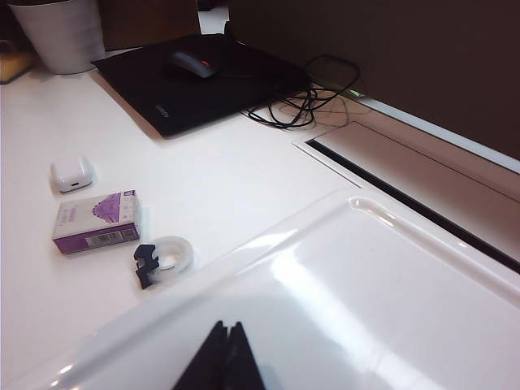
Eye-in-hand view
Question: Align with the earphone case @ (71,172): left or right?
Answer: left

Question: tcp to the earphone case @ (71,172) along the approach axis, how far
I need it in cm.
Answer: about 31.7 centimetres

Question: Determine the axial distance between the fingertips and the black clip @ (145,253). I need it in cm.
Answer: about 19.2 centimetres

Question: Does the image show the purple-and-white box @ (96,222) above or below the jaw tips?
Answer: above

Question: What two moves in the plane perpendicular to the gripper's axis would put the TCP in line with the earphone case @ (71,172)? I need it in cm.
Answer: left 22.4 centimetres, down 12.5 centimetres

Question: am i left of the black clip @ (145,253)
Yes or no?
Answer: no

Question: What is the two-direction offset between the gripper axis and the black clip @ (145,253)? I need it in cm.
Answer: left 10.2 centimetres, down 13.8 centimetres

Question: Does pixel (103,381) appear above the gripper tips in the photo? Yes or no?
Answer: no

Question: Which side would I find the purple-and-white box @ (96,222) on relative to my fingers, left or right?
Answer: left

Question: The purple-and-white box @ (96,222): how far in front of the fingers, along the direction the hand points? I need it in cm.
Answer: about 22.0 centimetres

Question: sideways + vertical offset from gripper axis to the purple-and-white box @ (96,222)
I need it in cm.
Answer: left 15.5 centimetres, down 12.5 centimetres

